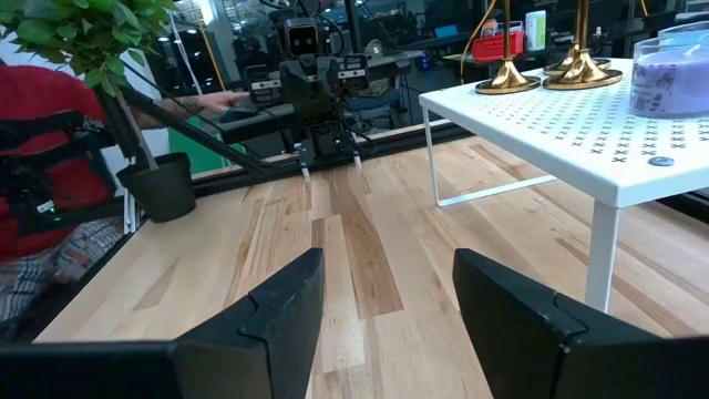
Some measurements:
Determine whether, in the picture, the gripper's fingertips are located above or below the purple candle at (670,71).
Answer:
below
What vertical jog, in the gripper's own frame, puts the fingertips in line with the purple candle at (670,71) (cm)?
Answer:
5.5 centimetres up
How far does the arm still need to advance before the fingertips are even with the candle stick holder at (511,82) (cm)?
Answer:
29.7 centimetres
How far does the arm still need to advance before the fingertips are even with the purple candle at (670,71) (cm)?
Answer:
13.1 centimetres
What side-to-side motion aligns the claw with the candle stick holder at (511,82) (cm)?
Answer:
14.5 centimetres to the right
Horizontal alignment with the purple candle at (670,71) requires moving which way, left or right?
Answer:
right
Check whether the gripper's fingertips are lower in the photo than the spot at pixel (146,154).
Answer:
yes
